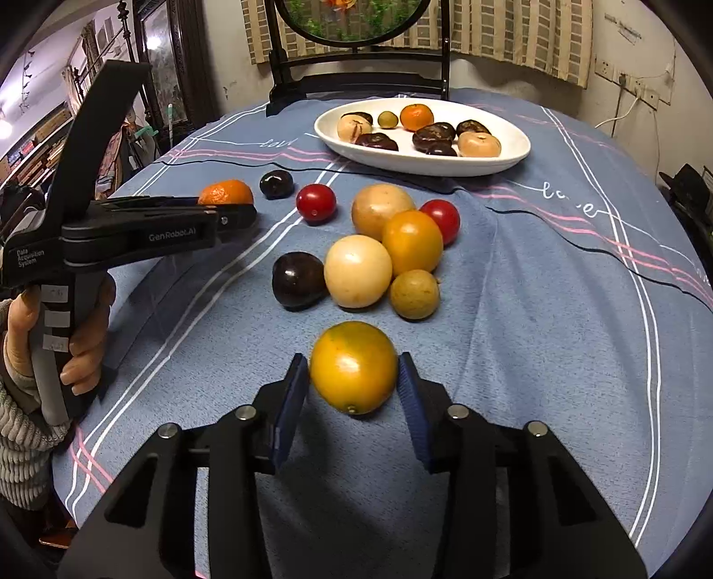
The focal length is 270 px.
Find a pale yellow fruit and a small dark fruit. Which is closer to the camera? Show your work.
Pale yellow fruit: pixel (357, 264), depth ≈ 13.7 cm
Small dark fruit: pixel (471, 125), depth ≈ 25.0 cm
Compare the depths: 13.7 < 25.0
Closer to the camera: pale yellow fruit
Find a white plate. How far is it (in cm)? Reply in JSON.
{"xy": [407, 159], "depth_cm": 20.0}
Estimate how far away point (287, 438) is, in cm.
7.5
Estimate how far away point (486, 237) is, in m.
0.178
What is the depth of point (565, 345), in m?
0.119
